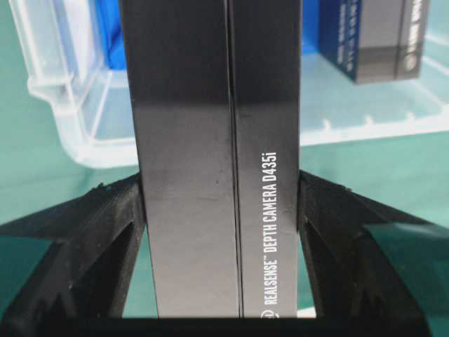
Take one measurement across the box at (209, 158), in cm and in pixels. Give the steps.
True span ≈ 5.2 cm
Edges: (138, 158), (297, 158)
Span in the image = 297 − 138 = 159 px
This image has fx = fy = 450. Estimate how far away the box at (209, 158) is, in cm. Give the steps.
Distance from the camera = focal length × true span ÷ span in the image = 450 × 5.2 ÷ 159 = 14.7 cm
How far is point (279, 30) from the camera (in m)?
0.130
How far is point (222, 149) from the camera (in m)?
0.144
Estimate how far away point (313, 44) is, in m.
0.411
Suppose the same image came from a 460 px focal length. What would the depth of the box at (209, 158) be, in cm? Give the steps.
Distance from the camera = focal length × true span ÷ span in the image = 460 × 5.2 ÷ 159 = 15.0 cm
